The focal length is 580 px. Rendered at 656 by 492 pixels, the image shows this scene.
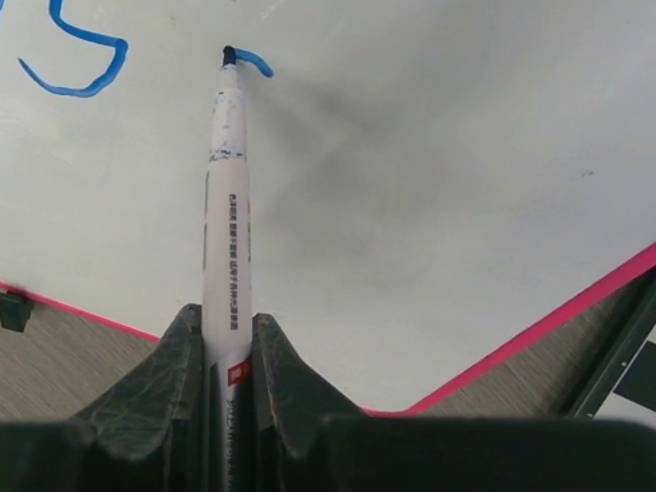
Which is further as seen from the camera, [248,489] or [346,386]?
[346,386]

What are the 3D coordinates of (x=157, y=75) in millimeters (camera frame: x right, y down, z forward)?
(-48, -48, 157)

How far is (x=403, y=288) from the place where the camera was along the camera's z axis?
0.22 m

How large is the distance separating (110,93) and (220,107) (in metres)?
0.05

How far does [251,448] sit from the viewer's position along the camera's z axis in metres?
0.10

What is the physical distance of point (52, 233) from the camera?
24.7 cm

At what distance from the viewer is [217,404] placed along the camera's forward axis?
0.10m

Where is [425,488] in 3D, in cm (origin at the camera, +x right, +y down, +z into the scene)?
(0.5, 1.4, 3.3)

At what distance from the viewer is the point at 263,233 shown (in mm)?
210

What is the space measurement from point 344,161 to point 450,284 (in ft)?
0.21

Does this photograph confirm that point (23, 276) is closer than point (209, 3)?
No

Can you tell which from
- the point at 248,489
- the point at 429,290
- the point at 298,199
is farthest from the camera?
the point at 429,290

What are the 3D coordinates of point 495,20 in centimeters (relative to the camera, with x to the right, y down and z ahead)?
(3.4, -4.6, 12.5)

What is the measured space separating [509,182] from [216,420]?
4.03 inches

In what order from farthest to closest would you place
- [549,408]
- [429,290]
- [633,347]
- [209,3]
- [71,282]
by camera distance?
[549,408] > [633,347] > [71,282] > [429,290] > [209,3]

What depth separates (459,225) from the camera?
7.16 inches

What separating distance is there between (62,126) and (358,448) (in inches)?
7.17

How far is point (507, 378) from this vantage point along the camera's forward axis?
0.37 meters

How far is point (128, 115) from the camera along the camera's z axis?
0.17m

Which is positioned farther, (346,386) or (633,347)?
(633,347)

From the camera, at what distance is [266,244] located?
0.21 m

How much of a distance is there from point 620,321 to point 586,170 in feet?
0.81

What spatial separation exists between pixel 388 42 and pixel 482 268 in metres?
0.09
